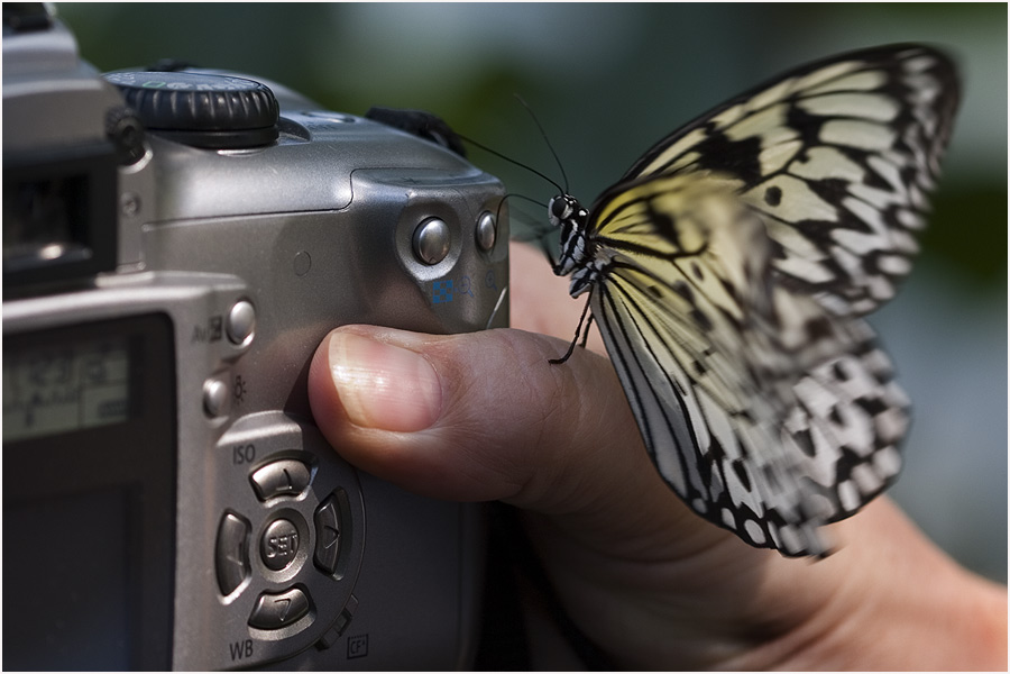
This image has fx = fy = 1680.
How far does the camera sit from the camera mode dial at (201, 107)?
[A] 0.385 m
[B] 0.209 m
B
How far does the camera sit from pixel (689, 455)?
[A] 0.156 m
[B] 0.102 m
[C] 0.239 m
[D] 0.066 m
C
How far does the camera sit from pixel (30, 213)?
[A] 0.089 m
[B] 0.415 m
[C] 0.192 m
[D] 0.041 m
C
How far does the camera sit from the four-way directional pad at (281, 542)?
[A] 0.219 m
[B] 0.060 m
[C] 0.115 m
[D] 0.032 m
A
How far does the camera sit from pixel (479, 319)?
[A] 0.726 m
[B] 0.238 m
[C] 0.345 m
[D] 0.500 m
B
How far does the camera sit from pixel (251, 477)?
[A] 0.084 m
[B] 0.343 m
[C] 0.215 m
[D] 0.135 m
C
